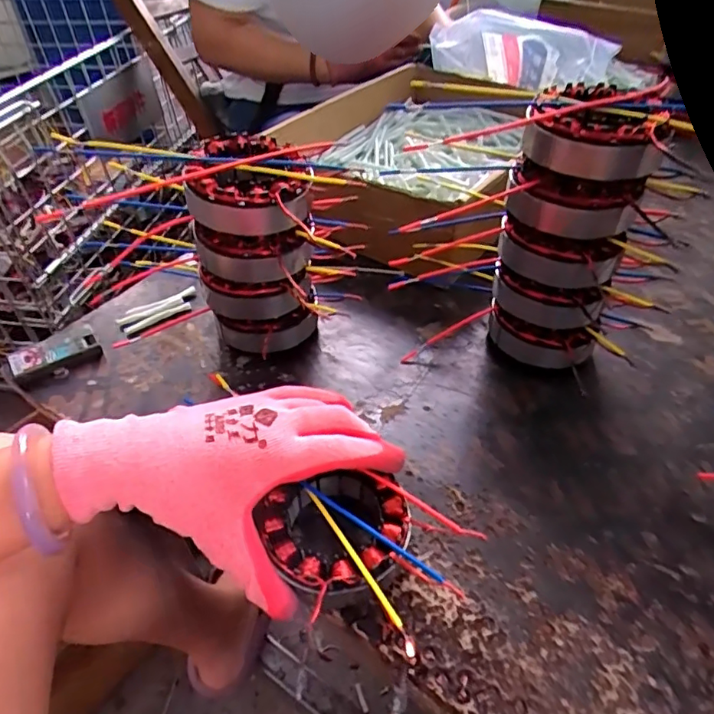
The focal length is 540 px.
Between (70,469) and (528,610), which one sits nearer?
(70,469)

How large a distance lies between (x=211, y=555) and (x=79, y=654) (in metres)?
0.561

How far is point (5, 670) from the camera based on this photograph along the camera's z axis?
0.308 meters

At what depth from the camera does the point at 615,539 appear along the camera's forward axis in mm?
336

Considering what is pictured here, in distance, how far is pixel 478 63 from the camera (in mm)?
719

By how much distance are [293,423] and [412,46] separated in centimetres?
76.2

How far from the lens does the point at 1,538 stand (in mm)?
268

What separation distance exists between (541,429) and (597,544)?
9.0cm

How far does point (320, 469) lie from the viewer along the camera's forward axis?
295 millimetres

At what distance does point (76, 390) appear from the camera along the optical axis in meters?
0.431

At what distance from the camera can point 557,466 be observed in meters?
0.374

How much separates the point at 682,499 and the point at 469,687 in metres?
0.194

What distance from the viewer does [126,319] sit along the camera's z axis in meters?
0.478

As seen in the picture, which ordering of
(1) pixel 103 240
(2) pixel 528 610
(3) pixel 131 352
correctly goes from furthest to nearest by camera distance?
(1) pixel 103 240 > (3) pixel 131 352 > (2) pixel 528 610

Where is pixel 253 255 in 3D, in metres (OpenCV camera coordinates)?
(-0.072, -0.070, 0.370)

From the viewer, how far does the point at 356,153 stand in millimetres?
643

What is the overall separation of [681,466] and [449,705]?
0.229 m

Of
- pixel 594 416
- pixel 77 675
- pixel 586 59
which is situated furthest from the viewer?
pixel 77 675

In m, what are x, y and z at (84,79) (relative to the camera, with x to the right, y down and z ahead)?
(-0.660, -0.673, 1.299)

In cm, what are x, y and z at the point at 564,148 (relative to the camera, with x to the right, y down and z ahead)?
(13.2, -13.3, 34.0)

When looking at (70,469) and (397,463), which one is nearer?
(70,469)

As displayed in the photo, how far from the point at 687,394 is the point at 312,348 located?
0.299m
